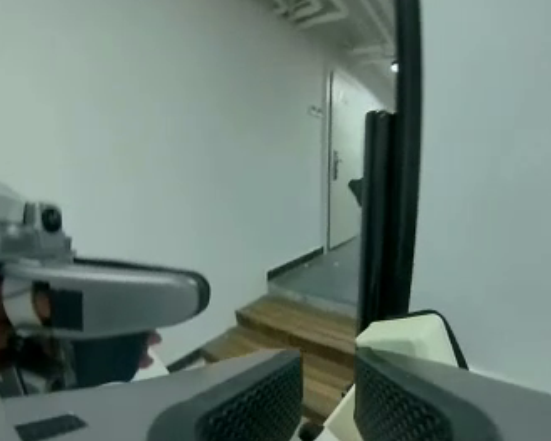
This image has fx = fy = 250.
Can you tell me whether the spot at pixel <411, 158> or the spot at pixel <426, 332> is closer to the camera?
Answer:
The nearer one is the spot at pixel <426, 332>.
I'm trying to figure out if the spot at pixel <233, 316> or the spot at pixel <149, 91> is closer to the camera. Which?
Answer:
The spot at pixel <149, 91> is closest.
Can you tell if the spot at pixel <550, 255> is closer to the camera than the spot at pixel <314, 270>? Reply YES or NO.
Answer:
YES
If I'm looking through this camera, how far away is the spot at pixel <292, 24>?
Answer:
Roughly 6.6 feet.
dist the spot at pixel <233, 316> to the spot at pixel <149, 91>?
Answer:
Best guess: 5.1 feet.
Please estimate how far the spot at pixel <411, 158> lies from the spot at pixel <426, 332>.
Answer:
0.4 feet or so.
